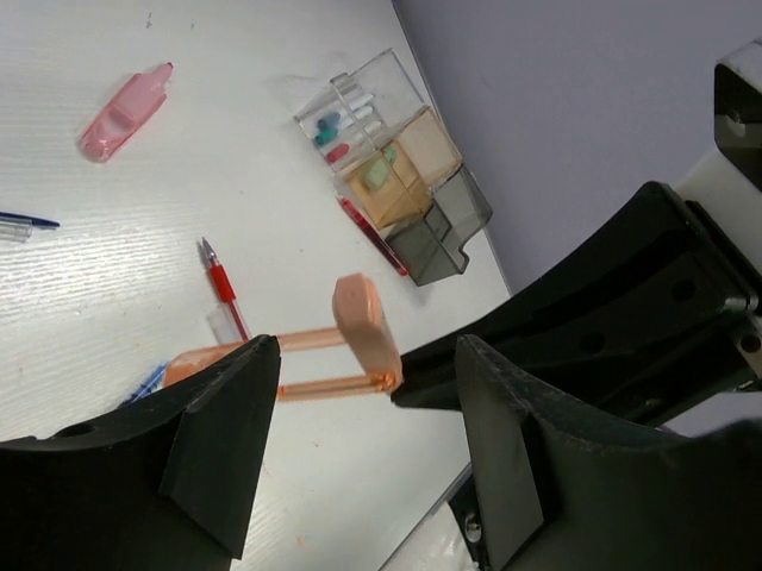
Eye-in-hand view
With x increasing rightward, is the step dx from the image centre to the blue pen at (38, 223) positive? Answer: no
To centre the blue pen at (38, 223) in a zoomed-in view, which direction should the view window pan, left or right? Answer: left
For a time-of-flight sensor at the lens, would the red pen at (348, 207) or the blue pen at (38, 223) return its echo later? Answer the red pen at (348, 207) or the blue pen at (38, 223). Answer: the red pen
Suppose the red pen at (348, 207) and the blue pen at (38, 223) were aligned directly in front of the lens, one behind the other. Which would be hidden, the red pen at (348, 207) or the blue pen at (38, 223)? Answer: the red pen
